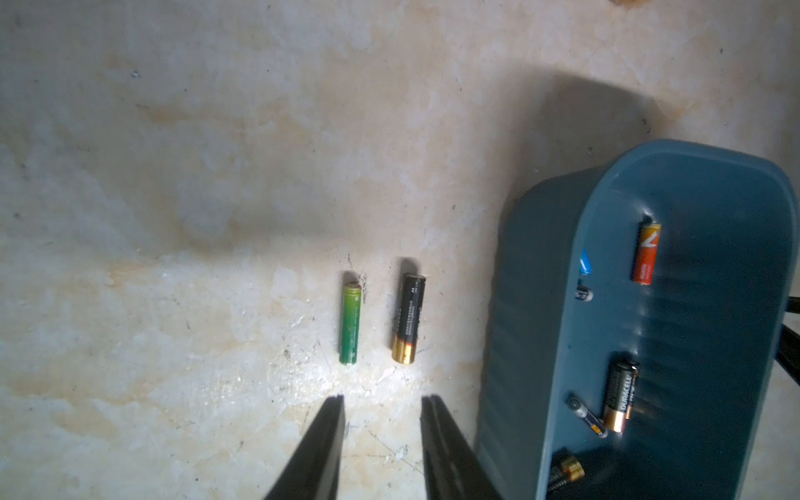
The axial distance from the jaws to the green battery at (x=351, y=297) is 6.5 cm.
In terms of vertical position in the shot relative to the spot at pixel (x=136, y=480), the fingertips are further up.
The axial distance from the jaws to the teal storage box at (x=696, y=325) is 9.2 cm.
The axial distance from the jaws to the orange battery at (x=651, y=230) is 12.7 cm.
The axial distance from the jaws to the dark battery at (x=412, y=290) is 7.0 cm.
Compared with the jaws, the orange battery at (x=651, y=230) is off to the right.
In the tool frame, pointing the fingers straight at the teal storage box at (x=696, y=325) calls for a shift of 21.8 cm to the right and 4.6 cm down.
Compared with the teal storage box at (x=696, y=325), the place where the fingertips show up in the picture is lower.
